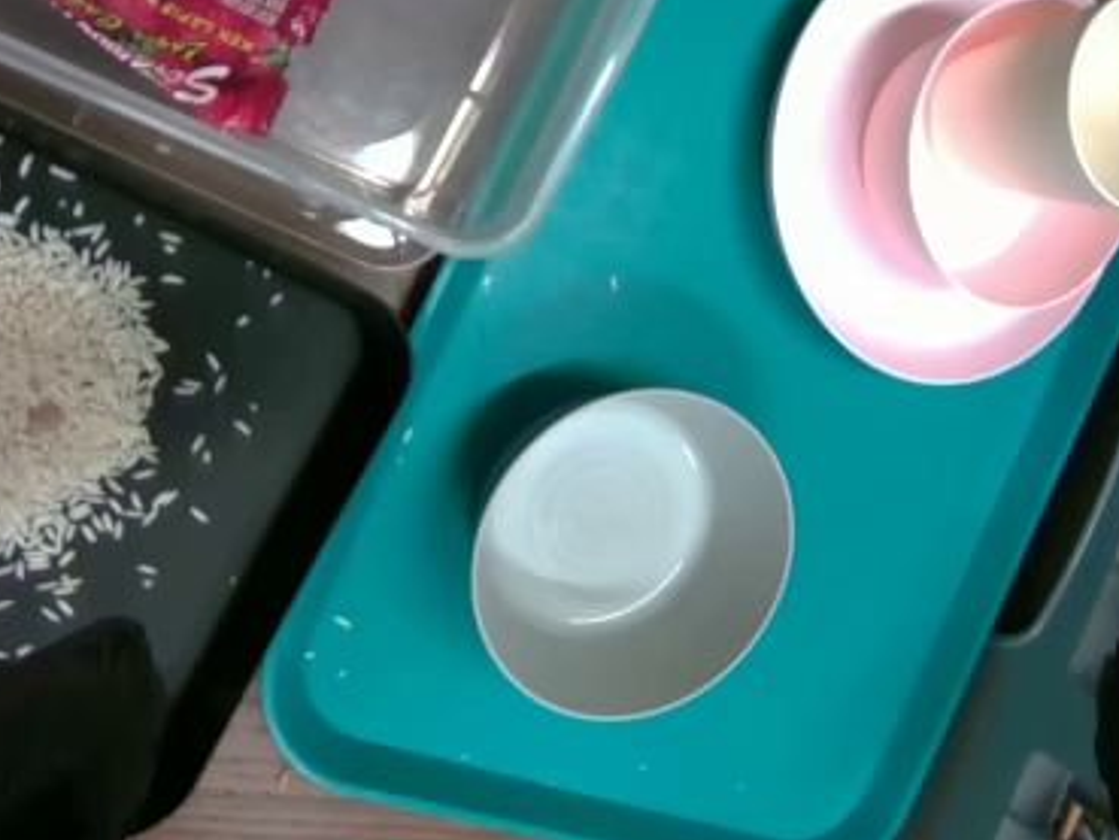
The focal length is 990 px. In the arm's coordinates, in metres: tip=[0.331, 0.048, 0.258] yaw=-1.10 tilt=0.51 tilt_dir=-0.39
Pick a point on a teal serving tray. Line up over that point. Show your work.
Teal serving tray: at (647, 295)
Where the gripper would land: (327, 327)
Gap right in the image: about 0.118 m
Gap up in the image: about 0.007 m
Image right, in the arm's axes = (cos(yaw), sin(yaw)) = (cos(-1.10), sin(-1.10)) = (0.454, -0.891)
Image up, in the arm's axes = (-sin(yaw), cos(yaw)) = (0.891, 0.454)
Move = gap right * image right + gap up * image up = 0.118 * (0.454, -0.891) + 0.007 * (0.891, 0.454) = (0.060, -0.102) m
Goal = tip + move = (0.331, 0.048) + (0.060, -0.102) = (0.391, -0.054) m
Length of the move = sqrt(0.060^2 + (-0.102)^2) = 0.118 m
Lined up before moving (within 0.02 m)? 0.118 >= 0.02, so no
